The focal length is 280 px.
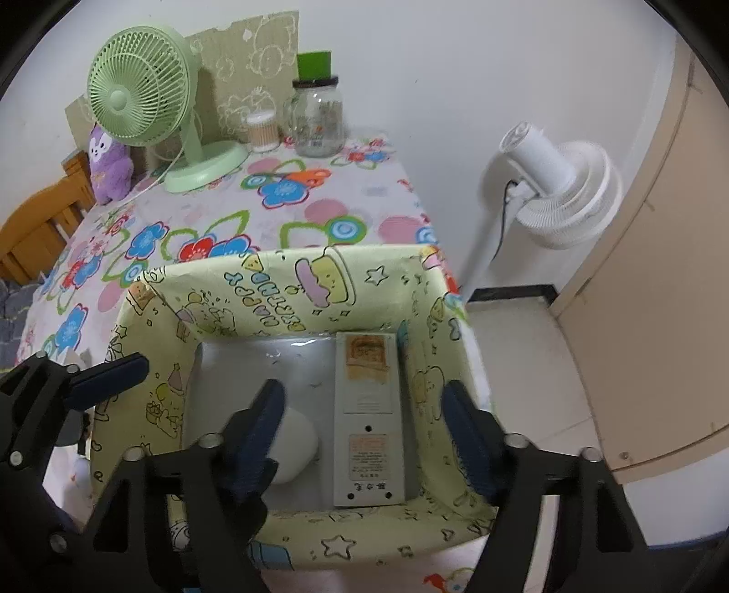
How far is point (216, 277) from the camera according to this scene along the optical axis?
15.2 centimetres

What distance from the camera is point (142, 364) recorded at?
11.8cm

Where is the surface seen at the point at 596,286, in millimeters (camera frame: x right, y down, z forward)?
(931, -105, 825)

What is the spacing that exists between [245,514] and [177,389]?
0.452 feet

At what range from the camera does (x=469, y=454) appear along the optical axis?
0.08 m

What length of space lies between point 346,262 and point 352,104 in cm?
48.9

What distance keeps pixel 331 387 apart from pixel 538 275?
1157 mm

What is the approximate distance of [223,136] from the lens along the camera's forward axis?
0.46 metres

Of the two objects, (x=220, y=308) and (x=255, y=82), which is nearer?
(x=220, y=308)

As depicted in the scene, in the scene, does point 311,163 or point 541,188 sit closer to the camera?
point 311,163

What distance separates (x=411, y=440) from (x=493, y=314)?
1.12 m

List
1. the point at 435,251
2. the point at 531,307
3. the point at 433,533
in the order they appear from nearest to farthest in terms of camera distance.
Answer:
the point at 433,533 < the point at 435,251 < the point at 531,307

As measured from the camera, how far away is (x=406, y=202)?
345mm

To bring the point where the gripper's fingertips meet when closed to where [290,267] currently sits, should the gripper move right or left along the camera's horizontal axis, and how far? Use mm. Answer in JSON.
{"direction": "left", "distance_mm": 42}

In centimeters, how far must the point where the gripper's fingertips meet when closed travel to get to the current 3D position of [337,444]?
5.7

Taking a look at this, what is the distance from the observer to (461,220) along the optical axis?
74.1 centimetres

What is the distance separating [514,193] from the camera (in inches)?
19.52

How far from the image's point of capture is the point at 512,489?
0.176 ft

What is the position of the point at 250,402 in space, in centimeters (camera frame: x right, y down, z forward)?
(-8.5, 6.8, 19.3)

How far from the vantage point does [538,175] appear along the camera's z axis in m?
0.43

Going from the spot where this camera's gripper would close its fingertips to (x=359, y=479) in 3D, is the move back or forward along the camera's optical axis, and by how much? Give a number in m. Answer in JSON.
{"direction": "forward", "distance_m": 0.019}

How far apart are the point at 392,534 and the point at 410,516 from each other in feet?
0.08

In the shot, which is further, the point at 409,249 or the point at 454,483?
the point at 409,249

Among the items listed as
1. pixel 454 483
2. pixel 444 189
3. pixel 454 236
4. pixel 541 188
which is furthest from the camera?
pixel 454 236

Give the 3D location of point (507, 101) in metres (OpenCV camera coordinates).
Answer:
(0.328, -0.477, 0.436)

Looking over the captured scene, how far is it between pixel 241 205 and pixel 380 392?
1.031 ft

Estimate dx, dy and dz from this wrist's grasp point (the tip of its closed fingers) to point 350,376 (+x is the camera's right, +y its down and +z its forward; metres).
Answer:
(-0.009, 0.006, 0.056)
